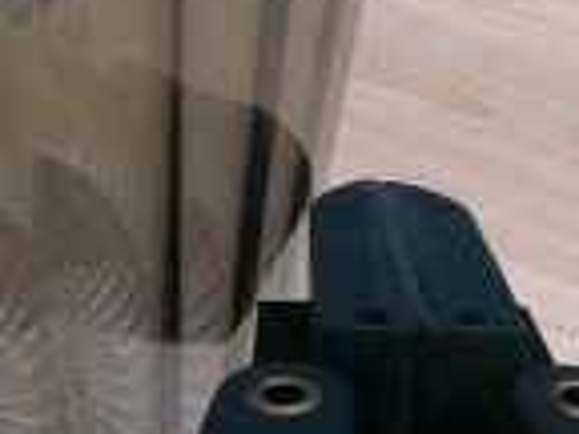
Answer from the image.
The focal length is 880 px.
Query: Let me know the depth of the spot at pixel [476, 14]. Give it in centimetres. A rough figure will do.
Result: 32 centimetres
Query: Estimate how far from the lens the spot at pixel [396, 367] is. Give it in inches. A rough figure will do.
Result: 3 inches
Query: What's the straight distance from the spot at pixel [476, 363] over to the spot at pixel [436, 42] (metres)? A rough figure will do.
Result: 0.24 metres
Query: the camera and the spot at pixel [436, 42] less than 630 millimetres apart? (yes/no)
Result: yes
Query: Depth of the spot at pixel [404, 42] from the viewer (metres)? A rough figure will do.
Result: 0.30 metres
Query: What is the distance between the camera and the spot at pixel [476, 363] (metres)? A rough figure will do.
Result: 0.08 metres
